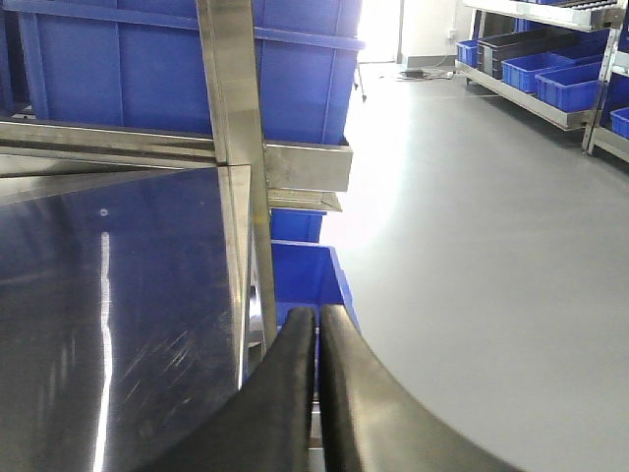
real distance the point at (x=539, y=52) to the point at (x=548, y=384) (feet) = 10
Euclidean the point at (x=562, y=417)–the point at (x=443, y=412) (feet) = 1
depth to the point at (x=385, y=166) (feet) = 9
